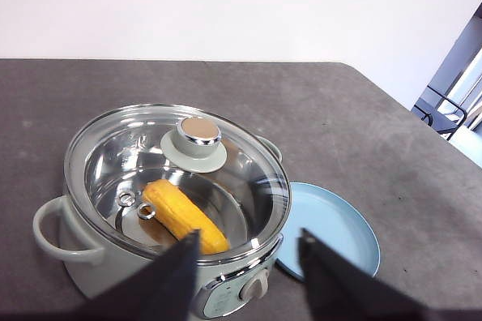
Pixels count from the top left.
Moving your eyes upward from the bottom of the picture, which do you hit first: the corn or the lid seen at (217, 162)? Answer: the corn
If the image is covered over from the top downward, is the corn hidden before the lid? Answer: no
